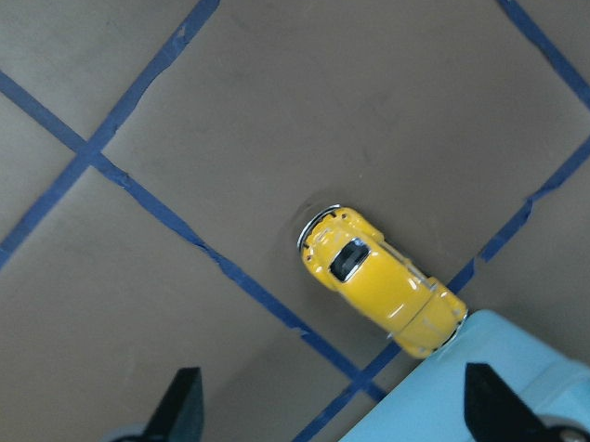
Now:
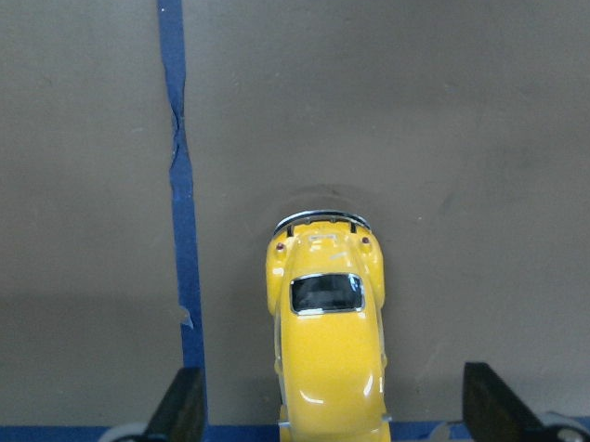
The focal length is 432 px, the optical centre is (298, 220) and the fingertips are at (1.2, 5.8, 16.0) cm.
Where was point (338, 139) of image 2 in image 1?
[285, 179]
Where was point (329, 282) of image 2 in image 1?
[346, 252]
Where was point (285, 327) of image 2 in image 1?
[346, 292]
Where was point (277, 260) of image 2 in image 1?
[313, 265]
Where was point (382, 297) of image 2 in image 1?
[378, 234]
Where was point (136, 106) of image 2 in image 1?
[179, 260]
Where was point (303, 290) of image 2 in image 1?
[338, 267]
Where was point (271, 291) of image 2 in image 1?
[324, 281]
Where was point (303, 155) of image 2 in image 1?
[277, 203]
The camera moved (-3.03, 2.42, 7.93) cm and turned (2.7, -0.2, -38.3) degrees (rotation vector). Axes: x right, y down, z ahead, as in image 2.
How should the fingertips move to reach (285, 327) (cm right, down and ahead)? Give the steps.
Match in image 1: (346, 292)
Lens distortion: small
Without the rotation = (346, 292) rotated by (-2.7, 0.2, 38.3) degrees = (286, 327)
Disparity in x = 286 - 285 = 1 px, too small to triangulate
Depth ≈ 15.8 cm
Right of the camera = (x - centre x) · depth / focal length = (285 - 298) · 15.8 / 432 = -0.5 cm
Down from the camera = (y - centre y) · depth / focal length = (327 - 220) · 15.8 / 432 = 3.9 cm
From the fingertips = (right, down, depth) - fingertips = (-0.5, 3.9, 15.8) - (1.2, 5.8, 16.0) = (-1.7, -1.9, -0.2) cm
Is that point where the fingertips would close? no
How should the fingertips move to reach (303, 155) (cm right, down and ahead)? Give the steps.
Match in image 1: (277, 203)
Lens distortion: small
Without the rotation = (277, 203) rotated by (-2.7, 0.2, 38.3) degrees = (287, 213)
Disparity in y = 213 - 155 = 58 px
Pixels from centre = 213 - 220 = -7 px
Depth = (focal length · move down - pixels from centre · move ahead) / disparity = (432 · 2.42 - (-7) · 7.93) / 58 = (1045.44 - (-55.51)) / 58 = 1100.95 / 58 = 19.0 cm
Right of the camera = (x - centre x) · depth / focal length = (303 - 298) · 19.0 / 432 = 0.2 cm
Down from the camera = (y - centre y) · depth / focal length = (155 - 220) · 19.0 / 432 = -2.9 cm
From the fingertips = (right, down, depth) - fingertips = (0.2, -2.9, 19.0) - (1.2, 5.8, 16.0) = (-1.0, -8.7, 3.0) cm
Is that point where the fingertips would close? no
